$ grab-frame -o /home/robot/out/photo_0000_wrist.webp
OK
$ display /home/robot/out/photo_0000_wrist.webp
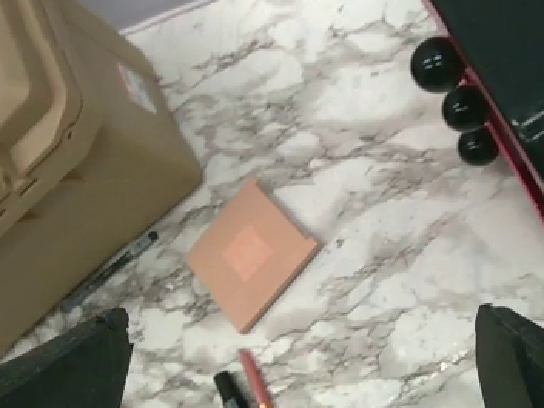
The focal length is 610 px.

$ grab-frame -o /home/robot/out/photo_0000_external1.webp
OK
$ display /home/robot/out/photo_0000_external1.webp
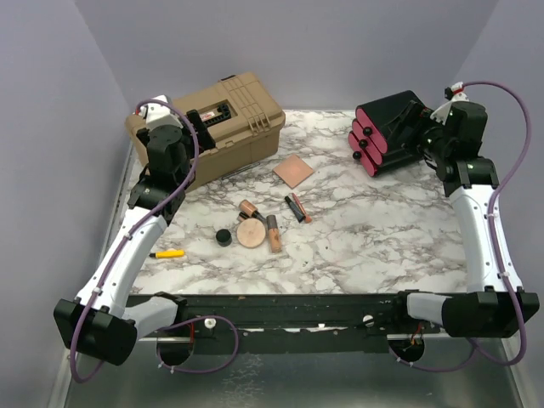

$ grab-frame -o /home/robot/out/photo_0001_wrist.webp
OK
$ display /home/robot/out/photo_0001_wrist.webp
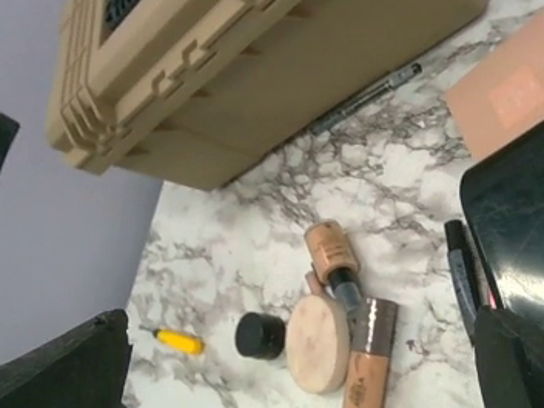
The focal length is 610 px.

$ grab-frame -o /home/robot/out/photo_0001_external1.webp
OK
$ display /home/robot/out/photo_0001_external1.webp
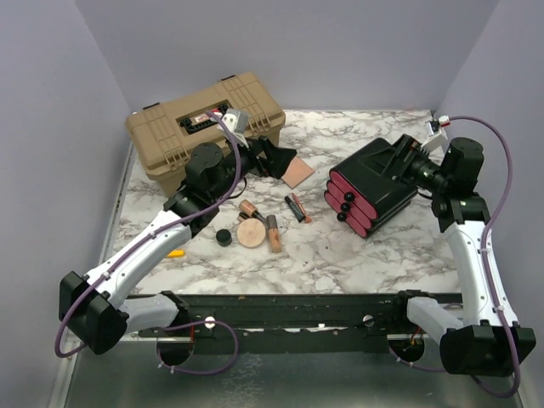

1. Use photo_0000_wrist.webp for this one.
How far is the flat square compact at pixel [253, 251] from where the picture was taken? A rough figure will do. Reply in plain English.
Roughly 0.54 m from the viewpoint.
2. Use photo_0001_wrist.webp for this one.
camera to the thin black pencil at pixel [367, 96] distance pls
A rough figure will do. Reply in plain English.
Close to 0.60 m.
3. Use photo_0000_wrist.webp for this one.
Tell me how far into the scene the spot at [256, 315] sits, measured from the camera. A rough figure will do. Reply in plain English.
0.52 m or so.
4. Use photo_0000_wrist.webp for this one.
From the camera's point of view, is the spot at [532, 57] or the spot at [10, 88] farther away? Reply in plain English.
My answer is the spot at [10, 88].
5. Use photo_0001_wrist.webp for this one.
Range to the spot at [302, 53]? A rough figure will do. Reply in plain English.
Approximately 0.54 m.
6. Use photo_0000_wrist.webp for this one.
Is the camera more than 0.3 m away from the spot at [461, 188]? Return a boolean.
True
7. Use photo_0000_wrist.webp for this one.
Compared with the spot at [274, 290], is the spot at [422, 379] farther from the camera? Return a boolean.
False
